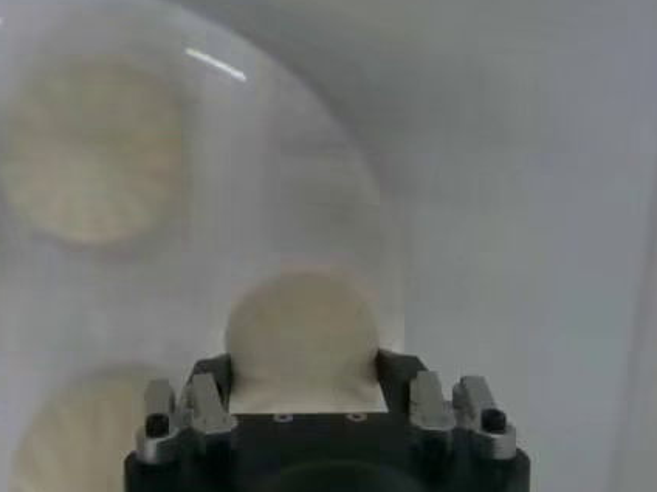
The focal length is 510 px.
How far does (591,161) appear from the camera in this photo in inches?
13.79

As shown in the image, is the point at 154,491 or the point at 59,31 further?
the point at 59,31

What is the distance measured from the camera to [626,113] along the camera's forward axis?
359 mm

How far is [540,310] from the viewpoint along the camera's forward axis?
344 mm

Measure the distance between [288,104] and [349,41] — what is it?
6.5 cm

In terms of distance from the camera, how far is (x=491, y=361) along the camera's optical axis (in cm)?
33.3

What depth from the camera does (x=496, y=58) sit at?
31.9 centimetres

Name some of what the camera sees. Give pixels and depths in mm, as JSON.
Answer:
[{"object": "bun", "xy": [301, 338], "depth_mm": 219}]

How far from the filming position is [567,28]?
337mm

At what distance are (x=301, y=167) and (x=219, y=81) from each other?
0.057 meters

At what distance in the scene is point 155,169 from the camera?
9.52 inches

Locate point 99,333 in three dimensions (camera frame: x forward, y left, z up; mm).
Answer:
(239, 111, -43)

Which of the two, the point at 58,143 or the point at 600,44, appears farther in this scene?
the point at 600,44

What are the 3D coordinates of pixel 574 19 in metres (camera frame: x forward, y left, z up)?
(0.338, -0.155, 0.144)

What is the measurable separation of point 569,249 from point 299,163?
200 millimetres

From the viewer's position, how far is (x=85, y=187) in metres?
0.231

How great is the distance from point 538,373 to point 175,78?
288 mm
